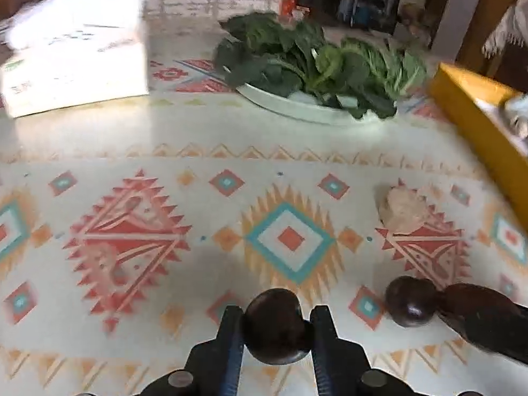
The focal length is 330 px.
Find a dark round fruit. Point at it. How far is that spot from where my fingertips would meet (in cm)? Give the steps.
Where the fingertips would meet: pixel (276, 315), depth ≈ 13.1 cm
Dark round fruit: pixel (277, 334), depth ≈ 11.3 cm
Forward = object depth − fingertip depth = 11.3 − 13.1 = -1.8 cm
Right of the fingertips ≈ 0.0 cm
Down from the fingertips ≈ 0.2 cm
Distance = √(forward² + right² + down²) = √((-1.8)² + 0.0² + 0.2²) = 1.8 cm
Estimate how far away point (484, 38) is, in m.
1.811
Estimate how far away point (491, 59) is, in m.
1.288
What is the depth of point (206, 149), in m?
0.223
